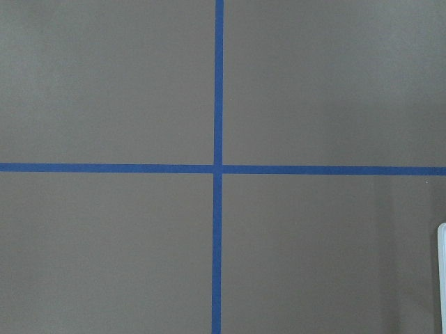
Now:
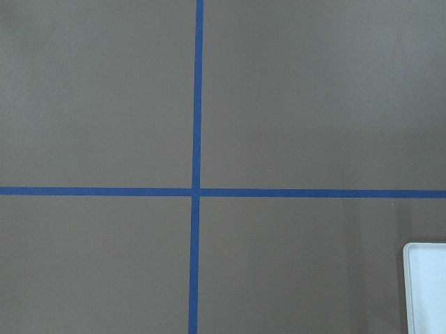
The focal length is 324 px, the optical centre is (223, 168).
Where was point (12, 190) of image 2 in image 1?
[25, 166]
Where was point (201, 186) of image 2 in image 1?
[223, 163]
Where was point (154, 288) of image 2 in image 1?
[175, 268]
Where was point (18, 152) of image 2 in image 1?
[30, 126]
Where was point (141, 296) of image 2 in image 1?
[162, 276]
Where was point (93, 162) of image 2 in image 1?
[108, 137]
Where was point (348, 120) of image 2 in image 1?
[380, 92]
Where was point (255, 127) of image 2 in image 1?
[280, 100]
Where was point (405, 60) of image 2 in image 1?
[442, 27]
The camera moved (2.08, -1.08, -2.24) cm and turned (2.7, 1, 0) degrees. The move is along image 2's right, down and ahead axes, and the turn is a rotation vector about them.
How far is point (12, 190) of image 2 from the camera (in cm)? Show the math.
In image 1: (25, 166)
Lens distortion: small
Without the rotation = (25, 166) rotated by (-2.7, -1, 0) degrees = (17, 181)
Disparity in y = 181 - 190 = -9 px, too small to triangulate
Estimated depth: about 39.0 cm
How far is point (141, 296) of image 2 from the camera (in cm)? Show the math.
In image 1: (162, 276)
Lens distortion: small
Without the rotation = (162, 276) rotated by (-2.7, -1, 0) degrees = (155, 294)
Disparity in x = 155 - 141 = 14 px
Pixels from centre = 155 - 223 = -68 px
Depth = (focal length * move right - pixels from centre * move ahead) / disparity = (324 * 2.08 - (-68) * (-2.24)) / 14 = (673.92 - 152.32) / 14 = 521.6 / 14 = 37.3 cm
